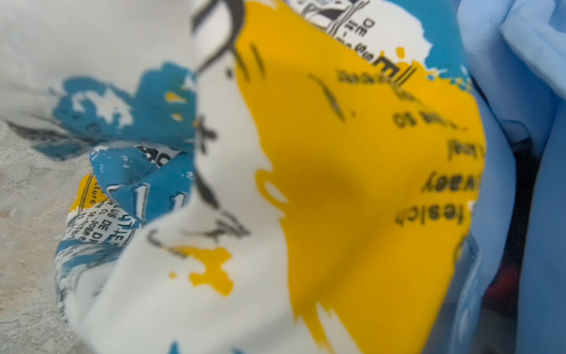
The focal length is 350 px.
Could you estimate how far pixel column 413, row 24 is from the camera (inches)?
4.0 inches.
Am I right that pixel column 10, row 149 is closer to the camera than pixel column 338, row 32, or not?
No.
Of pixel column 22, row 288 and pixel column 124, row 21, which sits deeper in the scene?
Pixel column 22, row 288.
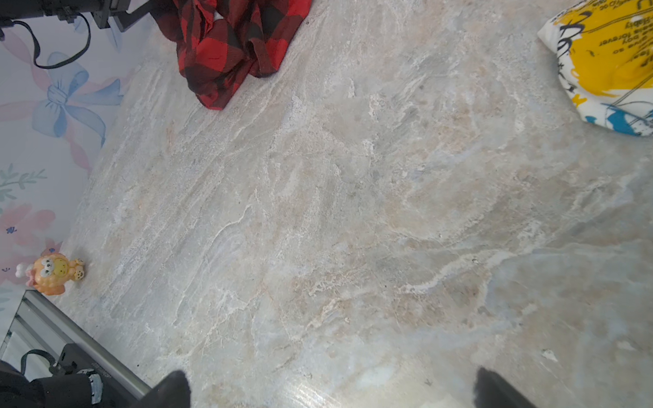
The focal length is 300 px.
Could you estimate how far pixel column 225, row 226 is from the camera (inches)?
15.1 inches.
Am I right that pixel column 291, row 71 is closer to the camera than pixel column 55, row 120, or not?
Yes.
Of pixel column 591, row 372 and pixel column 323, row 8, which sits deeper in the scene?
Pixel column 323, row 8.
